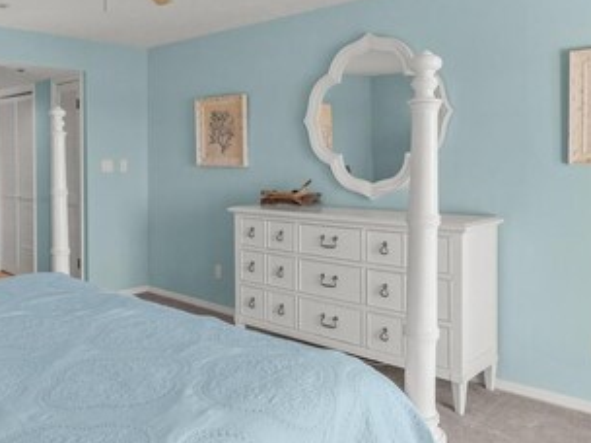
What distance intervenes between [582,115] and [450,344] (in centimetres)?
133

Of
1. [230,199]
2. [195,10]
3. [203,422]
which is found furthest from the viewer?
[230,199]

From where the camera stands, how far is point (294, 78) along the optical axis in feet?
13.6

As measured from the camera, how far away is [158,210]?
524 centimetres

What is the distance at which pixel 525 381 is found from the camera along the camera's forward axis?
11.0 feet

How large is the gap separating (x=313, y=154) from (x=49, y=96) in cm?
283

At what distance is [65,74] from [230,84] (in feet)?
5.18

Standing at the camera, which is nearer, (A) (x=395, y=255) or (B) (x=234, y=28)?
(A) (x=395, y=255)

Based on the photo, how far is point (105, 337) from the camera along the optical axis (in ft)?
5.74

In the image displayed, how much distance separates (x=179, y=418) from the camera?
1.24 m

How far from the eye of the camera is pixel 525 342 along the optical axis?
3.32m

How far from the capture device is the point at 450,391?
11.1ft

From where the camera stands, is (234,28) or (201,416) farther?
(234,28)

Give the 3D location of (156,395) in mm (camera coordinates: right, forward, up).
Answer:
(-332, 1365, -402)

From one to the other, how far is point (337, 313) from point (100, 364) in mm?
2044

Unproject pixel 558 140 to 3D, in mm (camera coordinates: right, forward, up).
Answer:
(1356, 3105, 436)

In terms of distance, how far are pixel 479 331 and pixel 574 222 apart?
2.43 feet

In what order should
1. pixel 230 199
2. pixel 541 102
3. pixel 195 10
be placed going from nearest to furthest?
pixel 541 102
pixel 195 10
pixel 230 199

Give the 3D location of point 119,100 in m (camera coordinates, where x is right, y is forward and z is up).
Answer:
(-1.62, 5.00, 1.11)

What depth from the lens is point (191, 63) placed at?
15.7 feet

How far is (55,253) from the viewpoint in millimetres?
2911

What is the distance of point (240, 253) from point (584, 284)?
198 cm

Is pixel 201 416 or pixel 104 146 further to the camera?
pixel 104 146
